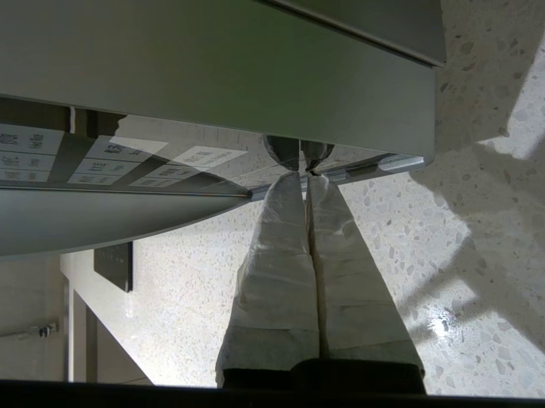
- Distance (the point at (476, 99), the point at (466, 208)) (mm): 38
- larger camera distance the point at (119, 293) or the point at (49, 195): point at (119, 293)
- the point at (497, 348) / the point at (119, 293) distance (mm): 574
